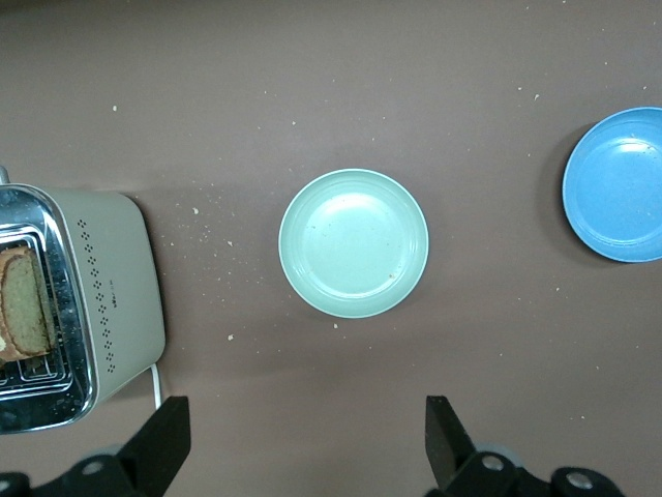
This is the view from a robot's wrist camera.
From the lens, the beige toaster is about 430 mm away.
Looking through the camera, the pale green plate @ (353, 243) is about 543 mm away.
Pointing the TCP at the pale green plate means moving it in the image up.
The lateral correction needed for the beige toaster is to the left.
